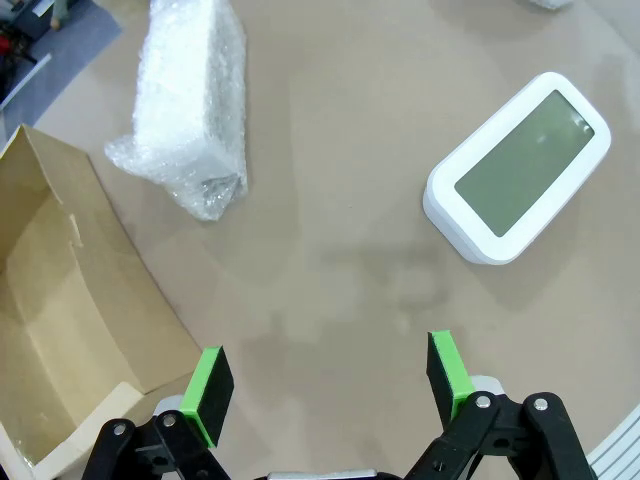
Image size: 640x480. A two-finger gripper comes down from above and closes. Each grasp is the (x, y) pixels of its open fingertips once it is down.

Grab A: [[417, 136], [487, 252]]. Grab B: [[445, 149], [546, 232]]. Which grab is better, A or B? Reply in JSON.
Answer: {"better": "B", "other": "finger_hits_object"}

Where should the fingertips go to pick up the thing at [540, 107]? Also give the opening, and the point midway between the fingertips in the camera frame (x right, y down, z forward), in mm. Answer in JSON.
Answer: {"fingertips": [[472, 123], [558, 219]], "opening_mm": 90, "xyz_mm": [132, -51, 220]}

